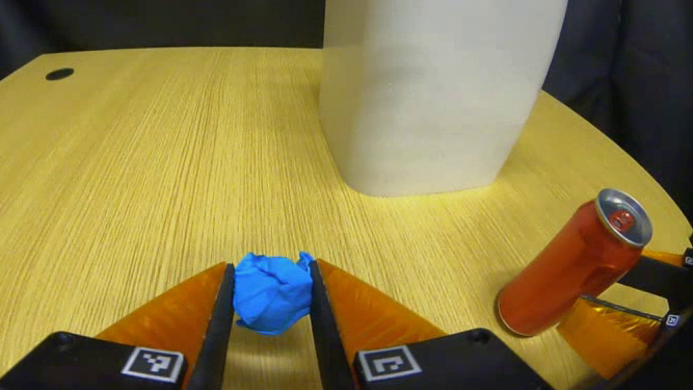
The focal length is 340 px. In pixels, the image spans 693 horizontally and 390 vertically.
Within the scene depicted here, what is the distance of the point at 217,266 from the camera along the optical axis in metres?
0.14

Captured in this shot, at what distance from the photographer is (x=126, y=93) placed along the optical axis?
36.9 centimetres

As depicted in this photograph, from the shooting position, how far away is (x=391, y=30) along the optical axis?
0.18 m

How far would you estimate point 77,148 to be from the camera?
0.853 feet

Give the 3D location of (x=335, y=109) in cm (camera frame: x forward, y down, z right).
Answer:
(30.0, -8.9, -0.9)

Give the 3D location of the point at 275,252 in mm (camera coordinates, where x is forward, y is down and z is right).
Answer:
(230, 47, -48)

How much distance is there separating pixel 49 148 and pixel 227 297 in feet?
1.03

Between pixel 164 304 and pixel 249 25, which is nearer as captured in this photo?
pixel 164 304

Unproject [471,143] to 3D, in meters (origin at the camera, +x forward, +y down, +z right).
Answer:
(0.263, -0.044, 0.106)

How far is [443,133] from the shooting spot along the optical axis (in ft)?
0.81

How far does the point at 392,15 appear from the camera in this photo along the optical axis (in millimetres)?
171

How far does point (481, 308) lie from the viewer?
0.22 metres

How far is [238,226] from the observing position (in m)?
0.24

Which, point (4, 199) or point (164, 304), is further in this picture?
point (4, 199)

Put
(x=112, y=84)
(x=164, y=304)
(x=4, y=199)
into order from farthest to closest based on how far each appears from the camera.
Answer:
(x=112, y=84) → (x=4, y=199) → (x=164, y=304)

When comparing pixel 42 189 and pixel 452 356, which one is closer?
pixel 452 356

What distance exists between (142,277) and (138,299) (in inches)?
0.77

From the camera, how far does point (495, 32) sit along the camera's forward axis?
0.19 metres

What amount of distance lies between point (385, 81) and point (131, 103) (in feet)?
1.11

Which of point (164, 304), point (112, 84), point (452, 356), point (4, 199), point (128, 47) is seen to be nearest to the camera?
point (452, 356)

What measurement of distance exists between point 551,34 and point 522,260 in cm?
20.5

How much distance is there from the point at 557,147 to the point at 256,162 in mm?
438

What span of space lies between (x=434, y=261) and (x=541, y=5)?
8.95 inches
